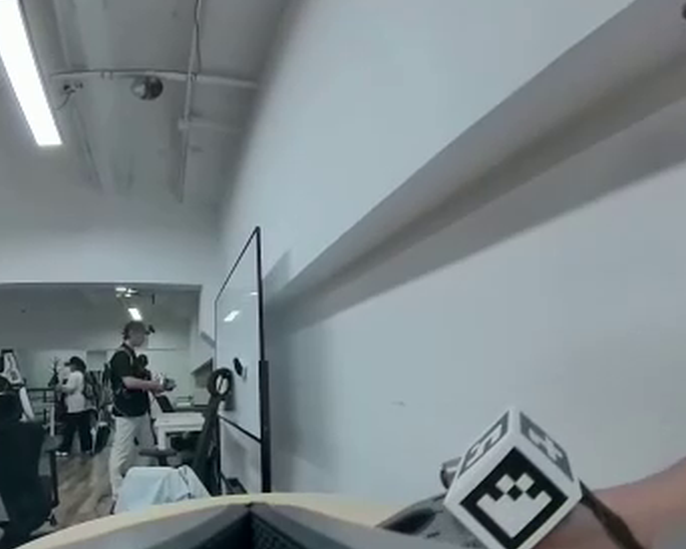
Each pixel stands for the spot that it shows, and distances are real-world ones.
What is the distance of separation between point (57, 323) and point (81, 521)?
3.59m

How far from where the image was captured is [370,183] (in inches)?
33.41

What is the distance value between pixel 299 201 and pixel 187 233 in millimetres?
2406

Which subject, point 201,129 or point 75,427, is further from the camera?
point 75,427

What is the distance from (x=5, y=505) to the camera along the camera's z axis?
0.48 metres

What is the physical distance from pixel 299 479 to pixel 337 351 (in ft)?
2.44

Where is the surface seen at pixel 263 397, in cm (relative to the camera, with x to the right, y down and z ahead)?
(-27.8, 45.0, 102.1)

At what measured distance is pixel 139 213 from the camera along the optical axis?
114.62 inches

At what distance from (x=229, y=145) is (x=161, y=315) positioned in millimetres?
3389

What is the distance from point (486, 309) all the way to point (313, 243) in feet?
2.03

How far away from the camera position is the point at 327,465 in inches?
43.81

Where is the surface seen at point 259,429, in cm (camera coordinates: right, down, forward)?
(-30.2, 59.9, 103.5)

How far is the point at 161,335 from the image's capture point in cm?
441.0

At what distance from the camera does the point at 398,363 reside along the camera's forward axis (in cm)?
90.9

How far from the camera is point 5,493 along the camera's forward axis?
50.9 cm

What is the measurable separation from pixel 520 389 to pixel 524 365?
4.9 centimetres

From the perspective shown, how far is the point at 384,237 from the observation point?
3.291ft

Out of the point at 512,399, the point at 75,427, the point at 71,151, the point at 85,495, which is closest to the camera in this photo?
the point at 512,399

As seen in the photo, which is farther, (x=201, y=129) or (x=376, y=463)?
(x=201, y=129)

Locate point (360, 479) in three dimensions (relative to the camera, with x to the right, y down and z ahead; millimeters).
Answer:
(100, 705, 926)

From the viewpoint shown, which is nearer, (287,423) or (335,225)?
(335,225)

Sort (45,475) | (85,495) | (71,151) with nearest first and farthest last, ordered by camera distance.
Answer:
(45,475)
(85,495)
(71,151)

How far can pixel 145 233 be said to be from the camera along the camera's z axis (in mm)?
2880
